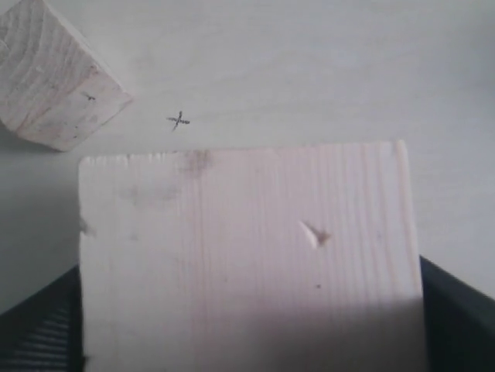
As the camera sees it, are both 'the gripper isn't right of the smaller cube at <53, 77>' and 'the smaller cube at <53, 77> isn't left of the gripper' true?
No.
Which word wrongly describes where the small pen cross at <179, 120> is relative to the smaller cube at <53, 77>, left or right?
Left.
